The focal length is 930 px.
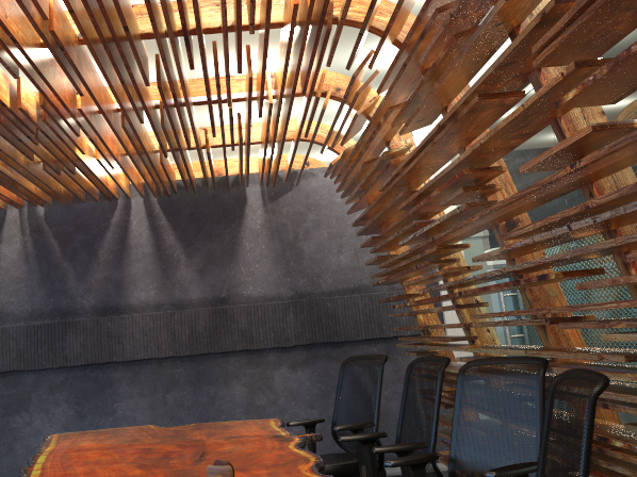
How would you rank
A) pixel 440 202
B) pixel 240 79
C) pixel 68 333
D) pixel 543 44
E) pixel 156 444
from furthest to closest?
pixel 68 333 > pixel 240 79 > pixel 156 444 > pixel 440 202 > pixel 543 44

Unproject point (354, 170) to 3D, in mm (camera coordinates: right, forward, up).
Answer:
(291, 7682, 550)

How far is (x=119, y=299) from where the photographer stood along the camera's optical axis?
974 cm

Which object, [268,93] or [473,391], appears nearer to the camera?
[473,391]

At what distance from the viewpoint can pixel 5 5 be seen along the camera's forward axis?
4170mm

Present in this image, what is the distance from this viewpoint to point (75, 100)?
19.8ft

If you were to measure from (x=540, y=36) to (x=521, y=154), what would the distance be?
4.45 metres

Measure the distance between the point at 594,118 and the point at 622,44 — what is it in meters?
2.00

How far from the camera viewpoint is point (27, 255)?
31.9 feet

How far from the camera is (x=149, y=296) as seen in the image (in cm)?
977

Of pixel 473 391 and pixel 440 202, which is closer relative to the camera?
pixel 473 391

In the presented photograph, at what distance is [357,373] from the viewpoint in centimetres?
707

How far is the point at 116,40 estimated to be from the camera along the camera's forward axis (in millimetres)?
4534

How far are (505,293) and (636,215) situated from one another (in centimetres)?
551

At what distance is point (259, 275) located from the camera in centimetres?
989

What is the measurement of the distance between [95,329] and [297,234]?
2290 millimetres

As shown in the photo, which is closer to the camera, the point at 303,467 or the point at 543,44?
the point at 543,44

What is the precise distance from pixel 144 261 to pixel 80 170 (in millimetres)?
2086

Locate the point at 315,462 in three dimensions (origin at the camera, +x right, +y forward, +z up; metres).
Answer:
(-0.02, 4.77, -1.06)

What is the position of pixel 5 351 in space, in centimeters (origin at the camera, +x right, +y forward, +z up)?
(-317, 958, -115)

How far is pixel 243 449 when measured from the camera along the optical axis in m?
5.54

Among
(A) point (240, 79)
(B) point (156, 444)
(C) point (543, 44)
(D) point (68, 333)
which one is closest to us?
(C) point (543, 44)

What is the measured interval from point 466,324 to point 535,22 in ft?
9.83
